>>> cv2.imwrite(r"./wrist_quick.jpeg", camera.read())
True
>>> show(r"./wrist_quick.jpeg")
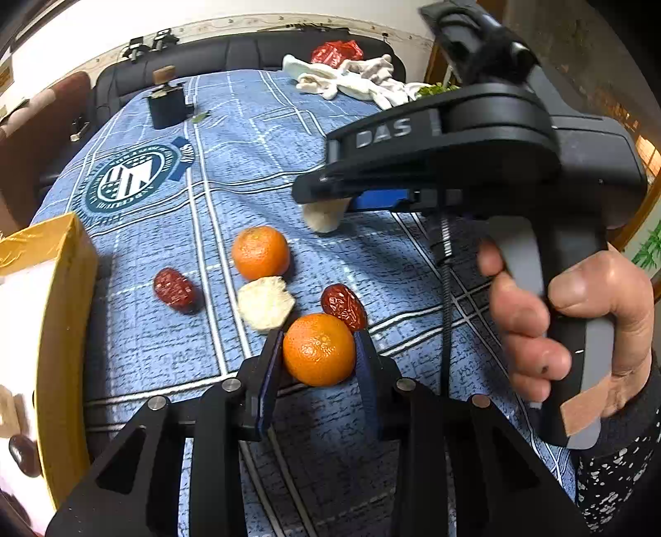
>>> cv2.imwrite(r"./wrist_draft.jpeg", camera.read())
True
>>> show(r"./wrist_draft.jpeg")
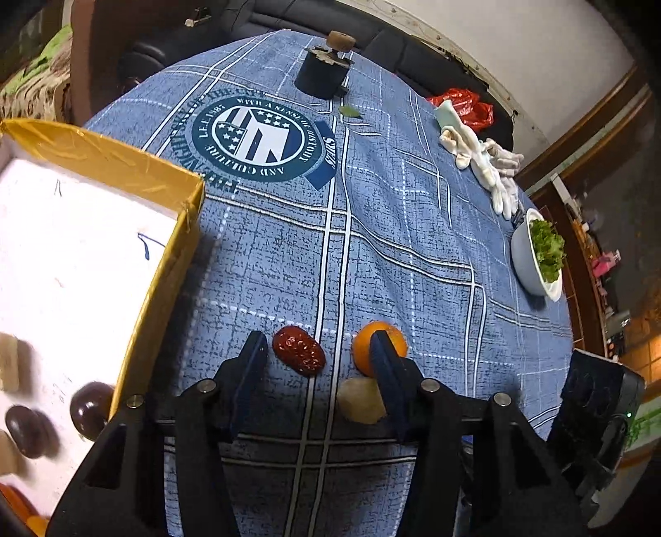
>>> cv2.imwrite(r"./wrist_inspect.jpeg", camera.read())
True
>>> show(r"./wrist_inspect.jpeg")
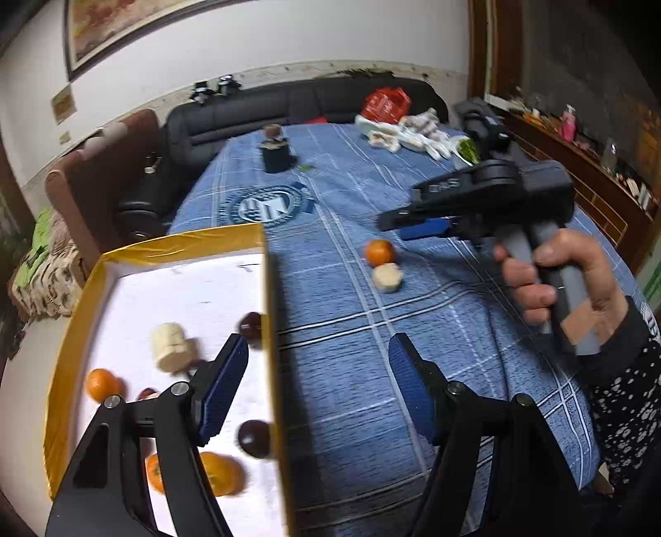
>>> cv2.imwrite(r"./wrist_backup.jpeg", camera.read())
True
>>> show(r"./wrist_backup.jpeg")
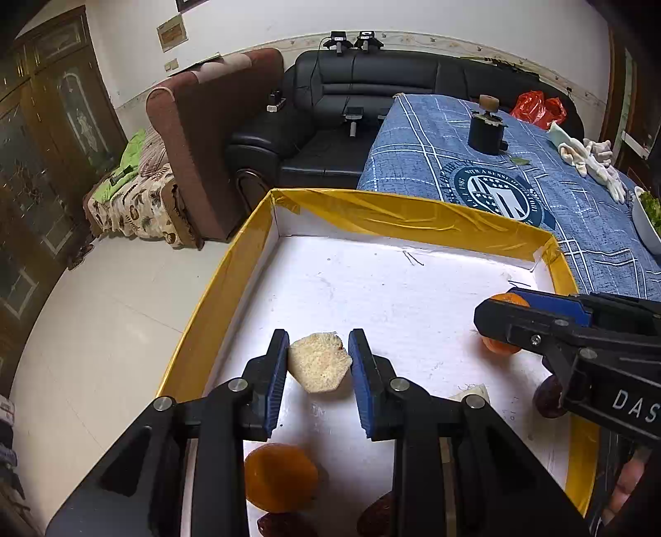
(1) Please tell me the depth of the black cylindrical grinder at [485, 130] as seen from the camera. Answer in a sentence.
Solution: The black cylindrical grinder at [485, 130] has a depth from the camera of 28cm.
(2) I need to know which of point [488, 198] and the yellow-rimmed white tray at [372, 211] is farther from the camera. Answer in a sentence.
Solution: Of point [488, 198] and the yellow-rimmed white tray at [372, 211], the camera is farther from point [488, 198].
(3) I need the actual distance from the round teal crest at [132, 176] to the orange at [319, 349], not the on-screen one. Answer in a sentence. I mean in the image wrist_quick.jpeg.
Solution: The vector from the round teal crest at [132, 176] to the orange at [319, 349] has a length of 26cm.
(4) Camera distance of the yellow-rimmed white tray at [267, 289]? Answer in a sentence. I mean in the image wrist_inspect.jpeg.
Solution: The image puts the yellow-rimmed white tray at [267, 289] at a depth of 21cm.
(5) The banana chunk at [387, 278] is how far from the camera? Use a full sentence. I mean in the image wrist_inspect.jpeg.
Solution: The camera's distance to the banana chunk at [387, 278] comes out to 25cm.
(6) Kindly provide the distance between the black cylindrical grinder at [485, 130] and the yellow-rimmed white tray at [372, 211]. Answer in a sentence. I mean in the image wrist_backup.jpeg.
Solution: The actual distance between the black cylindrical grinder at [485, 130] and the yellow-rimmed white tray at [372, 211] is close to 29cm.
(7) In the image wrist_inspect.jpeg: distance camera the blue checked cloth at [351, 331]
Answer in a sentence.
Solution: Measured from the camera, the blue checked cloth at [351, 331] is 23cm away.
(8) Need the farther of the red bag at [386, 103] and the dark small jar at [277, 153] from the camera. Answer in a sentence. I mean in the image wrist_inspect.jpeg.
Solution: From the camera's viewpoint, the farther of the red bag at [386, 103] and the dark small jar at [277, 153] is the red bag.
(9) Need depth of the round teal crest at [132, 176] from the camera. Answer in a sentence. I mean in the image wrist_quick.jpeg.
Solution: Seen from the camera, the round teal crest at [132, 176] lies at a depth of 21cm.
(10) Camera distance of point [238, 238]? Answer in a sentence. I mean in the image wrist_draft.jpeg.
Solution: From where the picture was taken, point [238, 238] is about 15cm away.
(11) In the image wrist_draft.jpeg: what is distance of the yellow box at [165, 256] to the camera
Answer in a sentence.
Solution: The estimated depth of the yellow box at [165, 256] from the camera is 9cm.
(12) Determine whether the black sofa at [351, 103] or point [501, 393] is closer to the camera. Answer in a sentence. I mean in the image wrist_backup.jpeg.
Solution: Of the black sofa at [351, 103] and point [501, 393], the one in front from the camera's view is point [501, 393].
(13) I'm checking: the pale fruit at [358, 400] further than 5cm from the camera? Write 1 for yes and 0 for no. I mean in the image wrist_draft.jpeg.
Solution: 1
